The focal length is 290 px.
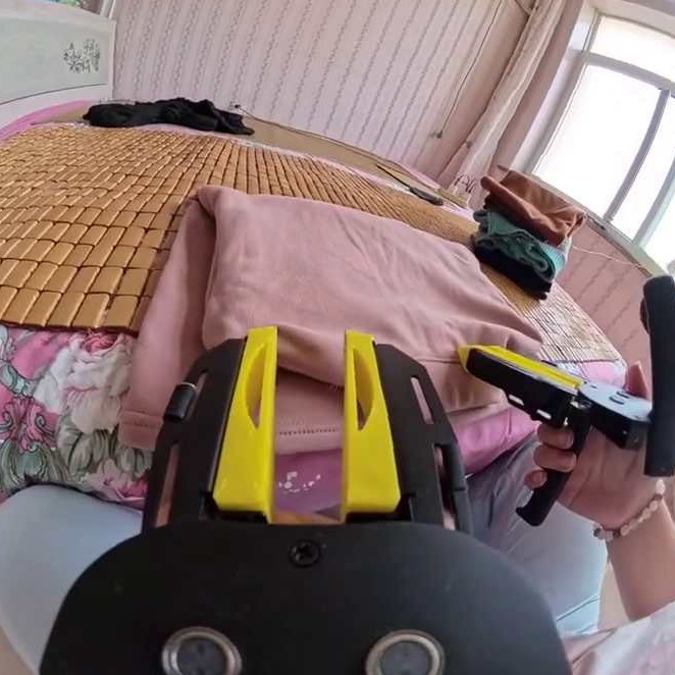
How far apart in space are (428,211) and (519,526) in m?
0.977

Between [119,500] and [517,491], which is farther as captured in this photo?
[517,491]

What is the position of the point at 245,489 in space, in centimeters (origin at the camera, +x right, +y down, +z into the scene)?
(-2.2, 3.7, 6.2)

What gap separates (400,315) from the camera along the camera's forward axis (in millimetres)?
288

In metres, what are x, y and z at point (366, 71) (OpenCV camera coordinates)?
(0.248, -1.871, 1.497)

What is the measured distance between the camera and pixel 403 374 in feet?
0.325

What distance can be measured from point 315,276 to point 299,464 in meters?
0.169

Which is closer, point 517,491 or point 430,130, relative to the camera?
point 517,491

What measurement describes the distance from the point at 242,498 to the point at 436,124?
8.820 ft

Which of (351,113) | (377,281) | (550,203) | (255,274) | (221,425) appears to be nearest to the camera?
(221,425)

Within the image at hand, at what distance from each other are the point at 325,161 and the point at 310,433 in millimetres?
1118

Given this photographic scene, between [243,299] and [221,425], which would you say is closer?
[221,425]

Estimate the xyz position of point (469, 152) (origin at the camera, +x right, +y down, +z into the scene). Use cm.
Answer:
(111.2, -149.4, 192.5)

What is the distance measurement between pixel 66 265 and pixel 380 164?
170.4 centimetres

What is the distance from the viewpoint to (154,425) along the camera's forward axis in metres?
0.148

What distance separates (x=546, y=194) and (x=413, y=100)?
66.29 inches

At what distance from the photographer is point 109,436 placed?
0.147m

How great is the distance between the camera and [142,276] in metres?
0.225

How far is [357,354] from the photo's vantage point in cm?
10.8

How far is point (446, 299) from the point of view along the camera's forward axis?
0.364 meters

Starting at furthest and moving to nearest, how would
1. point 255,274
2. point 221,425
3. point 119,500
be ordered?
1. point 255,274
2. point 119,500
3. point 221,425

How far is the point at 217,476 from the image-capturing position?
0.207 feet

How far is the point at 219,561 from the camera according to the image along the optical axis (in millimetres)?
43
